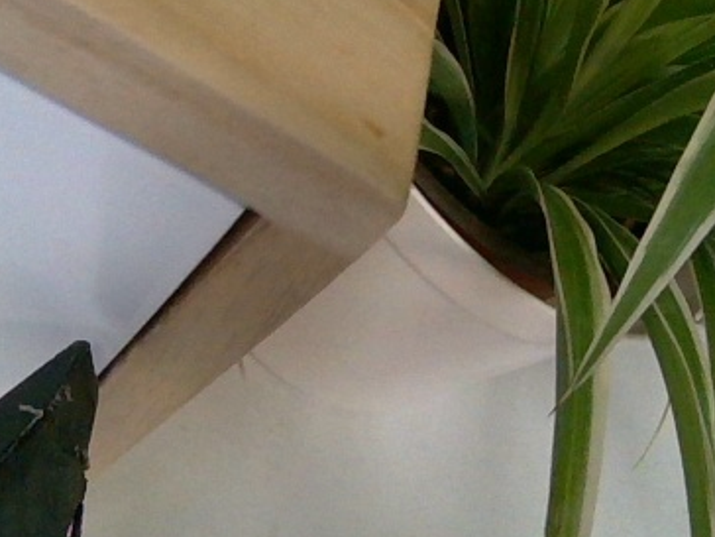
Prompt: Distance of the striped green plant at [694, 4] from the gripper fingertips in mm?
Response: Around 136 millimetres

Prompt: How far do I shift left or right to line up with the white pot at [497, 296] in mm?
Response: Right by 36 millimetres

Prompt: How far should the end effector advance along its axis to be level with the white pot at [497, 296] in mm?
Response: Around 98 millimetres

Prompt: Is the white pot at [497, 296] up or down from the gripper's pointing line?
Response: Down

